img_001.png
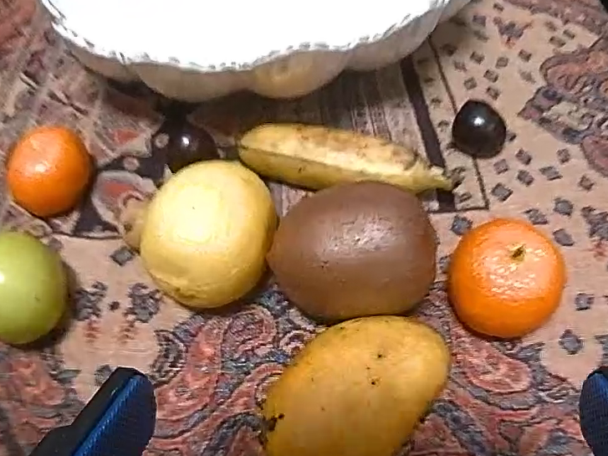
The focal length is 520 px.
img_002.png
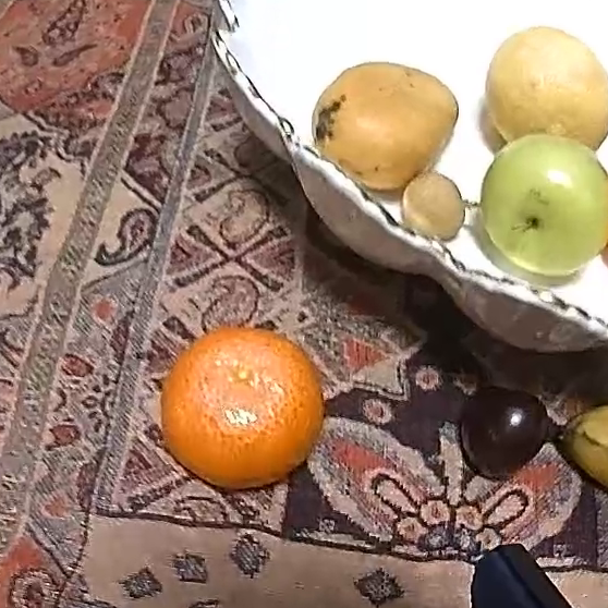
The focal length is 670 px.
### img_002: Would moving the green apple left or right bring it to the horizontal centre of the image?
left

